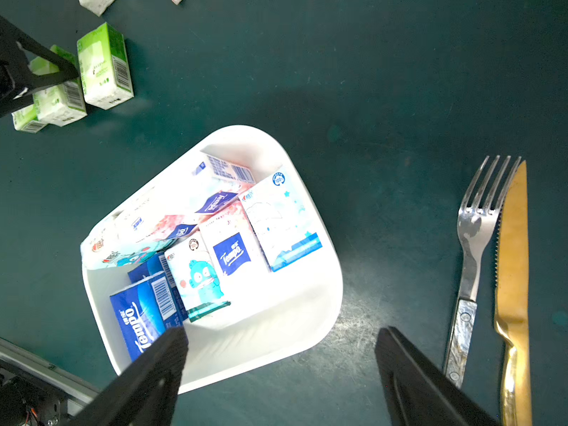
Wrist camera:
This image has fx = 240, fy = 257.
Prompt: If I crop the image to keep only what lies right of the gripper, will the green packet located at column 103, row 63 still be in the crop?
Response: no

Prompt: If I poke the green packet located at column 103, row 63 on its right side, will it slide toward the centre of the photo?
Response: no

